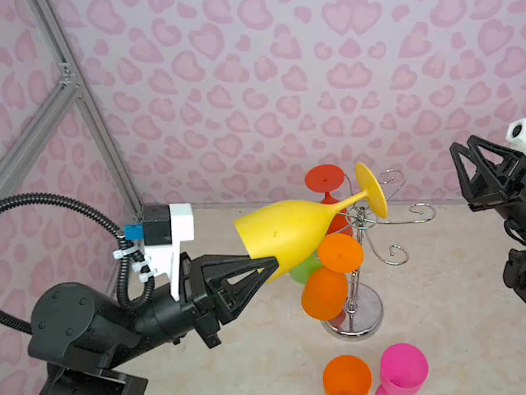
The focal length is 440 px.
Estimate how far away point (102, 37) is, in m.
0.901
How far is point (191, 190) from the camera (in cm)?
122.7
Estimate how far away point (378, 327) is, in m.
0.979
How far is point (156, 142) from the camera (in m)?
1.098
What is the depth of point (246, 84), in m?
0.995
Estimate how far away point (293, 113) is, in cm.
105.2
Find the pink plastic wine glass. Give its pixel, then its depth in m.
(402, 366), 0.761 m
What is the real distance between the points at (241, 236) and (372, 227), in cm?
33.3
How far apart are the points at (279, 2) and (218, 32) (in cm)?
14.3
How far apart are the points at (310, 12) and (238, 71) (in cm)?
20.2
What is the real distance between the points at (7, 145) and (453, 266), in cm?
97.2
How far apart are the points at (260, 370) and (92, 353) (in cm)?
56.3
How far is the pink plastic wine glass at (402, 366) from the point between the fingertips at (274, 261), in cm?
38.9
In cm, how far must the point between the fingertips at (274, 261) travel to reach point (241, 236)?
4.5
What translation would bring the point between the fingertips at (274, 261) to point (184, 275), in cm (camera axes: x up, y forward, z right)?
-1.4, -3.0, -9.0
